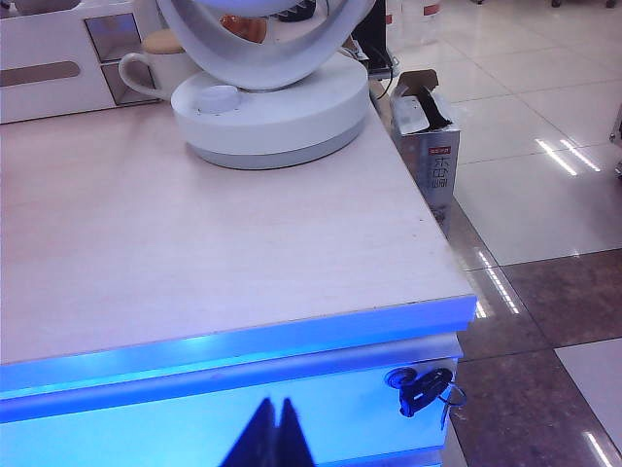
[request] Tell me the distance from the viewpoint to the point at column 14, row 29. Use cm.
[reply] Approximately 51.7 centimetres
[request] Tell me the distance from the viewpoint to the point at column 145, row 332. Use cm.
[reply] Approximately 27.5 centimetres
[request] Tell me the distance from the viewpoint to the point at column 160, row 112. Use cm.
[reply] Approximately 56.1 centimetres
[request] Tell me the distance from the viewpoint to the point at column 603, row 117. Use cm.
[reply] Approximately 198.6 centimetres
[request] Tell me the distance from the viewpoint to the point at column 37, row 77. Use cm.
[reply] Approximately 55.5 centimetres
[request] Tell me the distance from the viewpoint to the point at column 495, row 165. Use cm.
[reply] Approximately 176.3 centimetres
